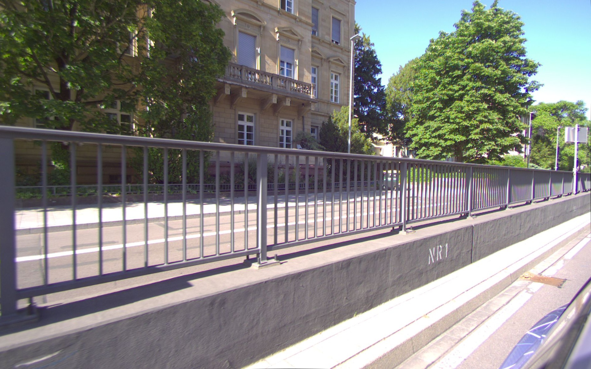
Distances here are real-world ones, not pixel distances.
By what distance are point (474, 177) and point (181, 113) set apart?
431 inches

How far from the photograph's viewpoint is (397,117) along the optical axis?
37793mm

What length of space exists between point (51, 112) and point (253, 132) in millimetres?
10173

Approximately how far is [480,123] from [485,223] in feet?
73.2

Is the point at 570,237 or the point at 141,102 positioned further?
the point at 141,102

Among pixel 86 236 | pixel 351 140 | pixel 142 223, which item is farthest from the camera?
pixel 351 140

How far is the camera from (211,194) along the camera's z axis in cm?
1258

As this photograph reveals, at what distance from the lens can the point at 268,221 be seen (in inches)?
318

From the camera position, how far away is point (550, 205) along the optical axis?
8657 millimetres

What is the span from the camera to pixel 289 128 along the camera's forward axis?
1940 cm

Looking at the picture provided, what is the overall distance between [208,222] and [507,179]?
7326 millimetres

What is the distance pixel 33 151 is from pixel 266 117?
10.9 m

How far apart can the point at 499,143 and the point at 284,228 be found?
897 inches

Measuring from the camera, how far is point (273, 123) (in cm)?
1829

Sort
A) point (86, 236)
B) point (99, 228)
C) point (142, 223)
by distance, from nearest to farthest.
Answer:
point (86, 236) < point (99, 228) < point (142, 223)

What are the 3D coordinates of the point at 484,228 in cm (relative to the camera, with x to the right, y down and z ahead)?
(340, 81, 538)

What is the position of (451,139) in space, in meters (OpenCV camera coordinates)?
(12.49, -3.16, 23.87)

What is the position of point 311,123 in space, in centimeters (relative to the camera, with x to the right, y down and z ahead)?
(145, -398, 2188)

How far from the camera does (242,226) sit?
7396mm

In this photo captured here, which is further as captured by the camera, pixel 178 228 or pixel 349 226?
pixel 349 226

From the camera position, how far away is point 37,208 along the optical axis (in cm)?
861

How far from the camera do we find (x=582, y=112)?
172ft

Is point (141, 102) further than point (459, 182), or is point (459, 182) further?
point (141, 102)
